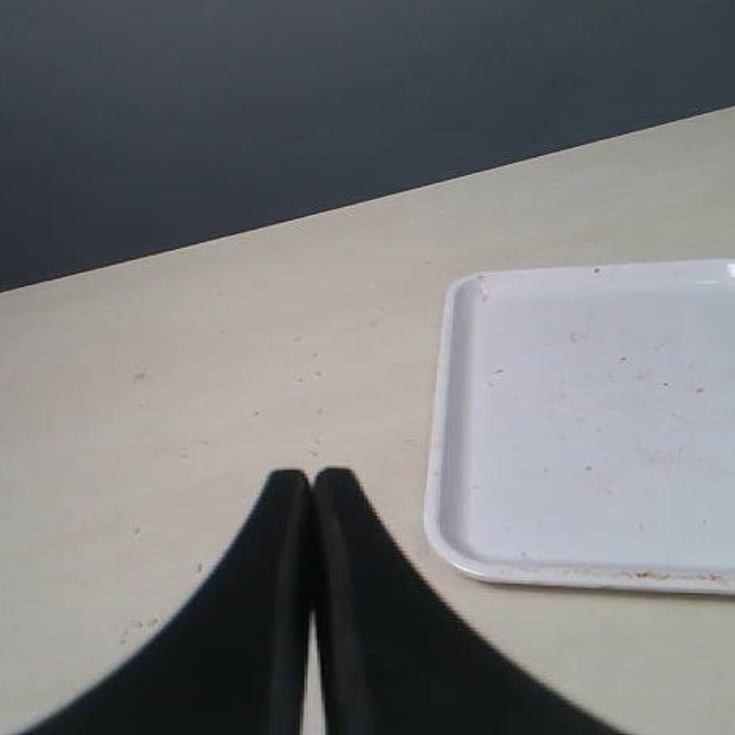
How far in the gripper's pointing direction does the tray at pixel 620,420 lie beyond the fingertips? Measure in mm. Tell me briefly.
Answer: Looks like 262 mm.
In order to align with the tray at pixel 620,420, should the arm translate left or right? Tell me briefly.
Answer: From what I can see, right.
